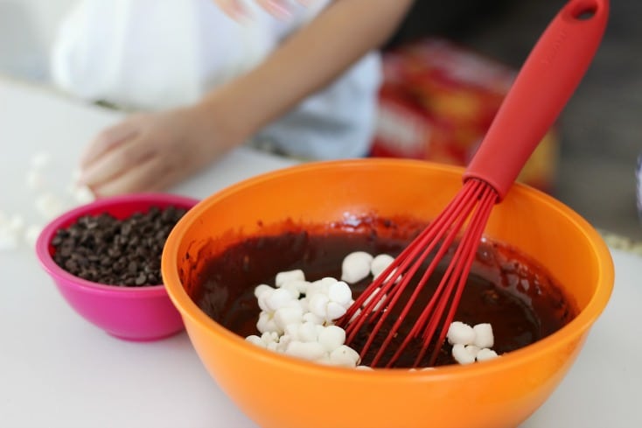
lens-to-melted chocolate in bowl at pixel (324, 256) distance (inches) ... 27.9
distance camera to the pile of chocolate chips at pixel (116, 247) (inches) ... 28.1
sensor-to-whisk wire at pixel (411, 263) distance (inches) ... 27.1
